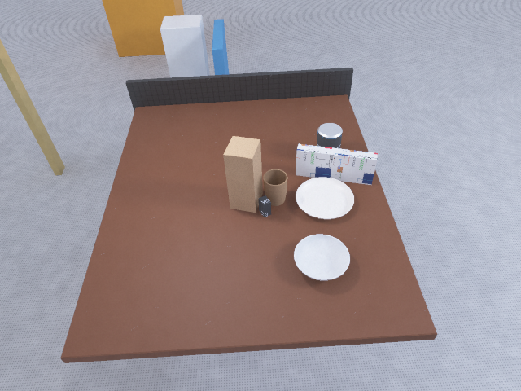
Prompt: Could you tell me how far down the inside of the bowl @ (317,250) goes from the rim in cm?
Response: 3.1 centimeters

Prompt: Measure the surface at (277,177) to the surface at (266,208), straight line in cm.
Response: 10.4 centimeters

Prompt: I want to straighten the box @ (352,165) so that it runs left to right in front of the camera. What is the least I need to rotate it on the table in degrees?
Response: 13 deg

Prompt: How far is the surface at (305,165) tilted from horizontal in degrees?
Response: 90 deg

